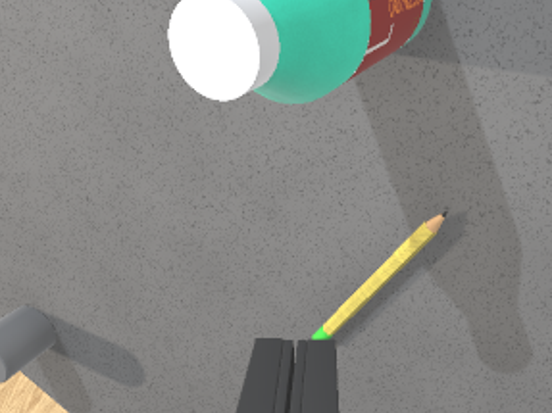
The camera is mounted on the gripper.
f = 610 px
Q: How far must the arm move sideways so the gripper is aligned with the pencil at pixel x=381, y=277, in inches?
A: 1.0 in right
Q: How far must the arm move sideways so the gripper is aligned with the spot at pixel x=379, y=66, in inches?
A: 0.9 in right
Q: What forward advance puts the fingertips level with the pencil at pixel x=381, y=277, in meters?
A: 0.216 m
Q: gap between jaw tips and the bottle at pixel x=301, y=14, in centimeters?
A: 12.6 cm
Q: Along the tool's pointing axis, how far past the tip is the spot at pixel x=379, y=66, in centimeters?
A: 24.0 cm
